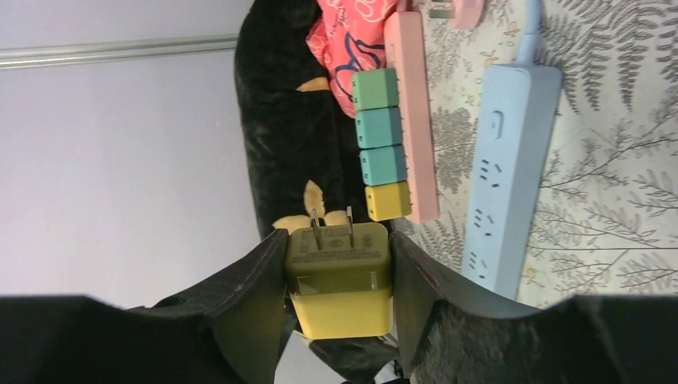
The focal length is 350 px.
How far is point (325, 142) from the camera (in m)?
0.54
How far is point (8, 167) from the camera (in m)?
0.70
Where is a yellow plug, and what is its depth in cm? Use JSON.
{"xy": [337, 262], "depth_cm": 12.7}
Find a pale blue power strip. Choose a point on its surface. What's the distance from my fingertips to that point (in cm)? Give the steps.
Where the fingertips would meet: pixel (340, 238), depth ≈ 14.9 cm
Pale blue power strip: pixel (521, 84), depth ≈ 20.9 cm
Ahead = object depth − fingertip depth = 20.9 − 14.9 = 6.0 cm
Right of the fingertips ≈ 11.0 cm
Down from the fingertips ≈ -8.6 cm
Total distance = √(ahead² + right² + down²) = √(6.0² + 11.0² + (-8.6)²) = 15.2 cm
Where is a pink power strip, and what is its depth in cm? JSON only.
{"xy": [403, 28], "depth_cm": 35.4}
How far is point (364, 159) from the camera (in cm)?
39.4
